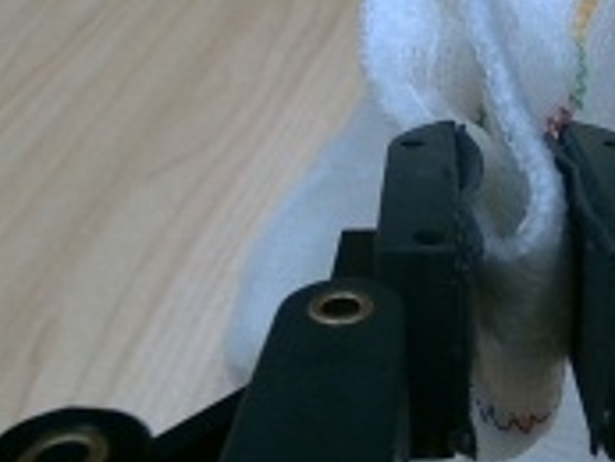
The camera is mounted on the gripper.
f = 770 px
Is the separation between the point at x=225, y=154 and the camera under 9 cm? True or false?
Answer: False
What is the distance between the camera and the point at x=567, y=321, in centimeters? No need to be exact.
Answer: I'd estimate 9 cm.
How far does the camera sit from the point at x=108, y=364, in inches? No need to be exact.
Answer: It's roughly 8 in from the lens.
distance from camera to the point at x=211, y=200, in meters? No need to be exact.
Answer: I'd say 0.21 m.
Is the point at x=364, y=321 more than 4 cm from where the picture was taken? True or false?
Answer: True
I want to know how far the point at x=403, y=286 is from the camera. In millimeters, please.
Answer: About 75 mm.
